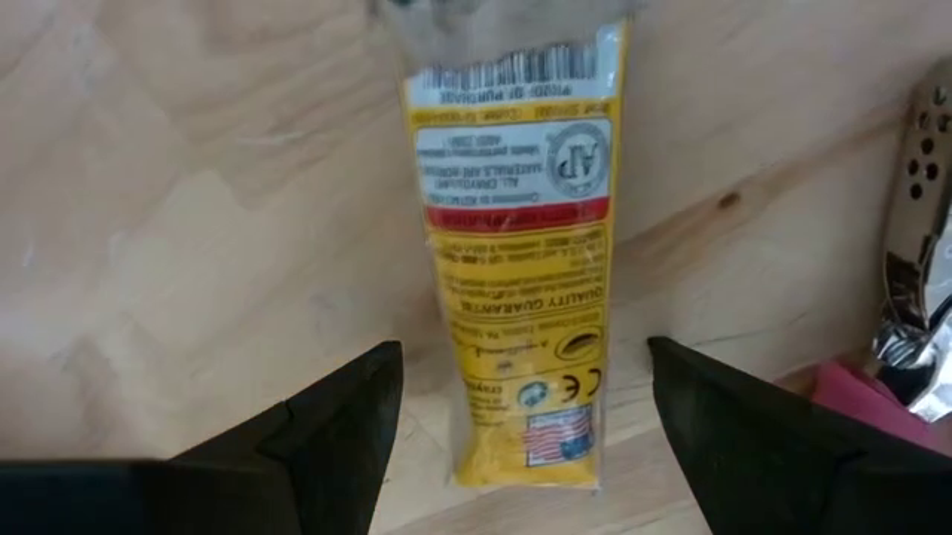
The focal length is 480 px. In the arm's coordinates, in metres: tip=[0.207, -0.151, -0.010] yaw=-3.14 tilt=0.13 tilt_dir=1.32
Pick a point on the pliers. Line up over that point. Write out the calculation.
Pliers: at (921, 253)
Going straight down, the gripper lands at: (524, 358)
Offset right in the image ~ 0.076 m
Offset up in the image ~ 0.027 m
Image right, in the arm's axes = (cos(yaw), sin(yaw)) = (cos(-3.14), sin(-3.14)) = (-1.000, -0.002)
Image up, in the arm's axes = (-sin(yaw), cos(yaw)) = (0.002, -1.000)
Move = offset right * image right + offset up * image up = 0.076 * (-1.000, -0.002) + 0.027 * (0.002, -1.000) = (-0.076, -0.027) m
New position = tip + move = (0.207, -0.151) + (-0.076, -0.027) = (0.131, -0.178) m
Length of the move = sqrt((-0.076)**2 + (-0.027)**2) = 0.081 m
Lined up to begin with (within 0.02 m)? 0.081 >= 0.02, so no
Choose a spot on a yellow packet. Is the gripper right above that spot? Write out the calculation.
Yellow packet: at (509, 253)
Going straight down, the gripper lands at: (524, 358)
Offset right in the image ~ -0.004 m
Offset up in the image ~ 0.030 m
Image right, in the arm's axes = (cos(yaw), sin(yaw)) = (cos(-3.14), sin(-3.14)) = (-1.000, -0.002)
Image up, in the arm's axes = (-sin(yaw), cos(yaw)) = (0.002, -1.000)
Move = offset right * image right + offset up * image up = -0.004 * (-1.000, -0.002) + 0.030 * (0.002, -1.000) = (0.004, -0.030) m
New position = tip + move = (0.207, -0.151) + (0.004, -0.030) = (0.211, -0.181) m
Length of the move = sqrt(0.004**2 + (-0.030)**2) = 0.030 m
Lined up (within 0.02 m)? 0.030 >= 0.02, so no
